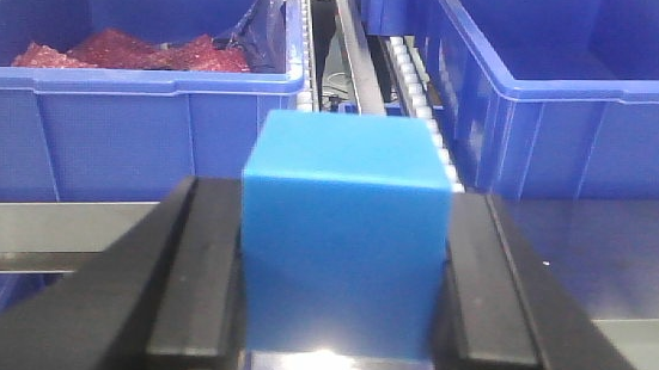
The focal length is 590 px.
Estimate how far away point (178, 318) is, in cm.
8.1
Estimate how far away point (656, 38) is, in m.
0.87
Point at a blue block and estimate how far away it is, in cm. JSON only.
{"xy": [348, 192], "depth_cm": 8.9}
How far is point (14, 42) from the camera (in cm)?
71.5
